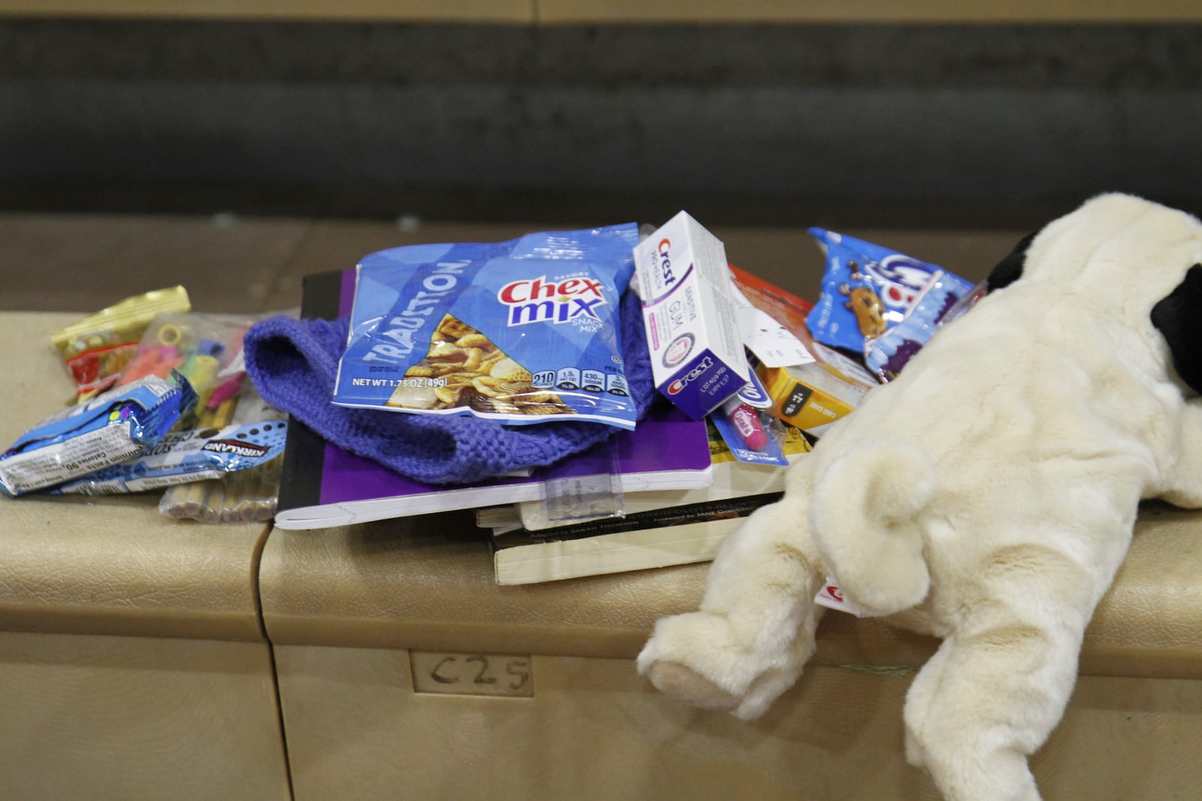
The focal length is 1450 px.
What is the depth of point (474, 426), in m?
0.604
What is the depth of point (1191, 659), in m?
0.633
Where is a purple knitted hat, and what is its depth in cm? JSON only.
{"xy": [420, 438], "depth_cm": 63.3}
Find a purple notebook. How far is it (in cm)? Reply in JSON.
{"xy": [398, 496], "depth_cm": 61.8}
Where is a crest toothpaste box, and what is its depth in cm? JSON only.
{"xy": [690, 317], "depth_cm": 64.2}
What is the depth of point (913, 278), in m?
0.771
